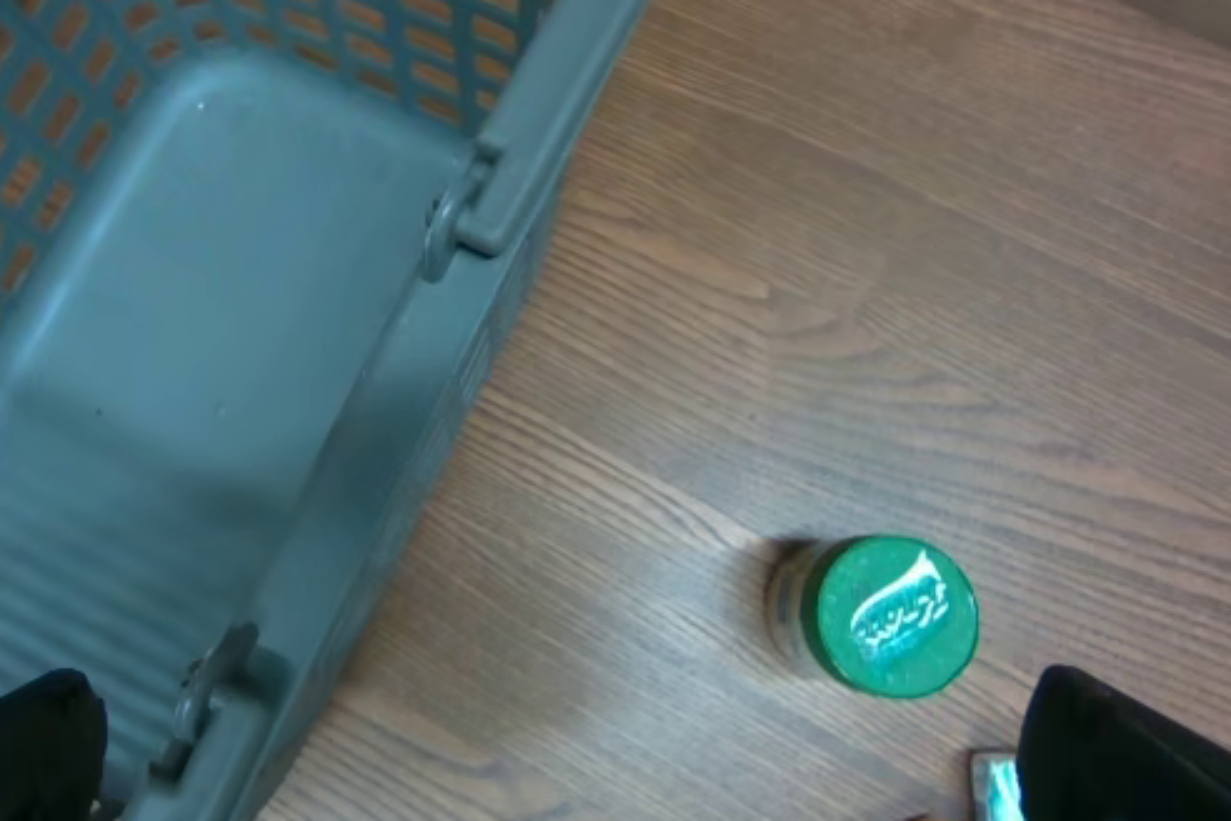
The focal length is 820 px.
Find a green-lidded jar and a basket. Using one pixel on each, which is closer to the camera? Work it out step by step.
Green-lidded jar: at (869, 594), depth ≈ 32.6 cm
Basket: at (141, 211), depth ≈ 44.1 cm
Depths: 32.6 < 44.1
Closer: green-lidded jar
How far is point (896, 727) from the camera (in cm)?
39.7
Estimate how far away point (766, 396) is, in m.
0.43
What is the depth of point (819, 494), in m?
0.42
